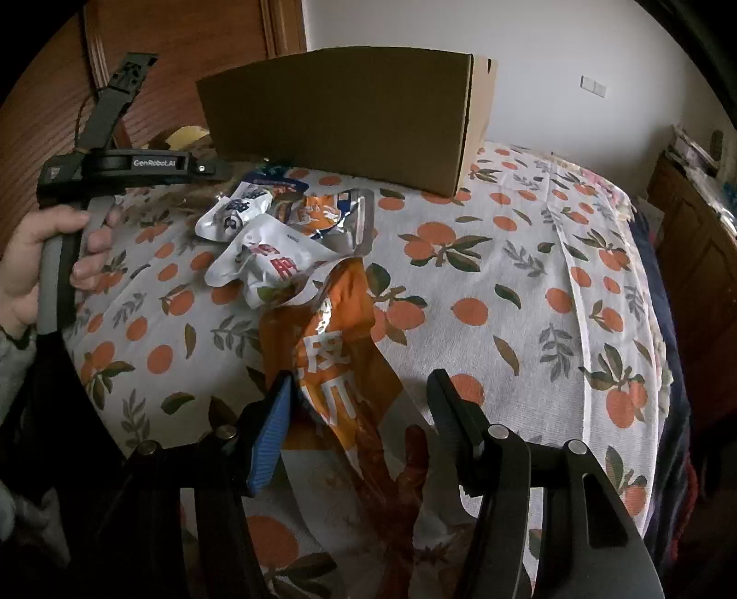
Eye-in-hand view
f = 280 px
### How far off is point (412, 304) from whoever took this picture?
About 15.5 cm.

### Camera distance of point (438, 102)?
About 15.8 cm.

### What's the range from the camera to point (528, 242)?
About 18.5 cm.

